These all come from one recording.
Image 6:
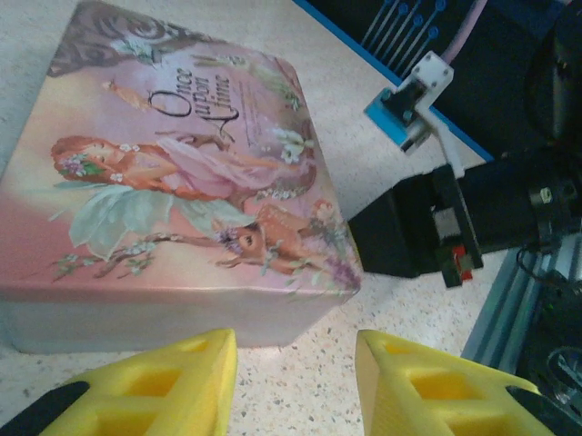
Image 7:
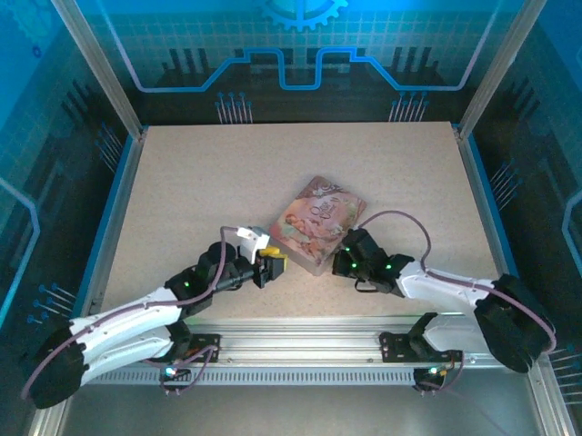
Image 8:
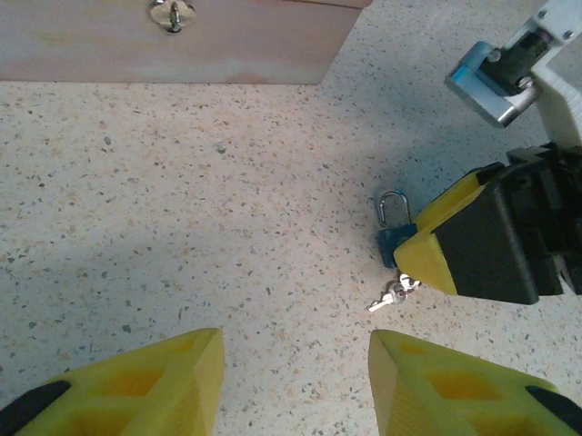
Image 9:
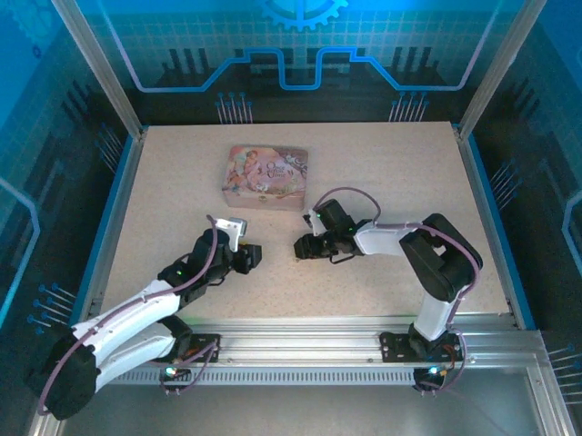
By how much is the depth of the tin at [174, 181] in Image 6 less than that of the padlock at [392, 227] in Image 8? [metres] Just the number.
0.055
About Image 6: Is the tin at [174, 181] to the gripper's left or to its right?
left
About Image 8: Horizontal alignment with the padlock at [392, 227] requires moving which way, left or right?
right
